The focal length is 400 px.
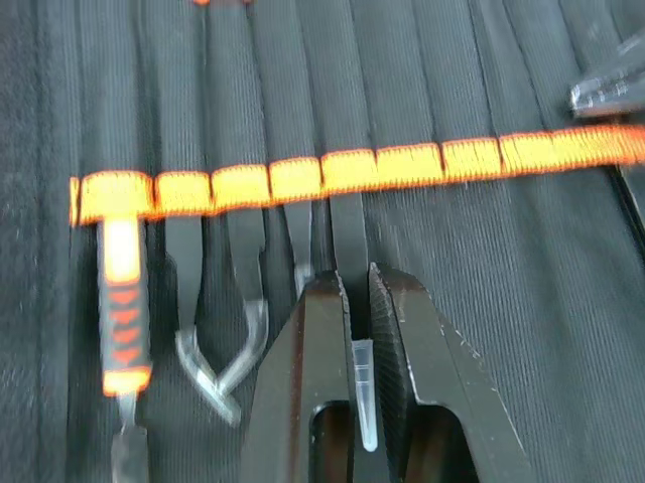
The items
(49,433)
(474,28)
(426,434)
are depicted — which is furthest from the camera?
(474,28)

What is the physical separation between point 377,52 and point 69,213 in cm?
9.4

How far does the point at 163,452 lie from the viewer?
9.2 centimetres

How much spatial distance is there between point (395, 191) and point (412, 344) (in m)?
0.053

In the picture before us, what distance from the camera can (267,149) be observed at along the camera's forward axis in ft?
0.344

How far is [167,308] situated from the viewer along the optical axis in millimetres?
100

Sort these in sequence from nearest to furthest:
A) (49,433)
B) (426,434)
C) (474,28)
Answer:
(426,434) → (49,433) → (474,28)

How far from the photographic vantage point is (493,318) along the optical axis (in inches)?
4.11

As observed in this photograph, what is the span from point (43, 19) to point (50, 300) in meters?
0.077

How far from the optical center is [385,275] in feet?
0.289

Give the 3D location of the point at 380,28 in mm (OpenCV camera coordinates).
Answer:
(17, -63, 117)

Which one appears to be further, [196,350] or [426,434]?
[196,350]

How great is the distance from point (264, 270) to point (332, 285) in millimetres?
26

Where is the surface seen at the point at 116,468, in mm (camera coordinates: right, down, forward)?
(-46, 50, 87)

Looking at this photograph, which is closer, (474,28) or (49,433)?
(49,433)

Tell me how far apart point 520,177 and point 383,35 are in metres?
0.057

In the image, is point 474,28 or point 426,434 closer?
point 426,434

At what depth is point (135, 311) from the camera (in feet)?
0.292

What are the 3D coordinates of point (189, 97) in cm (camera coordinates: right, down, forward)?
(-3.6, -3.9, 10.8)

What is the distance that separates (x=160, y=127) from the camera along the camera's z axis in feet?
0.343

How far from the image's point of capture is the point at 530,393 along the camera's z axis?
0.332 ft

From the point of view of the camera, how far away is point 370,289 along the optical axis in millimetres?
95

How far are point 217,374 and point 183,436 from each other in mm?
15
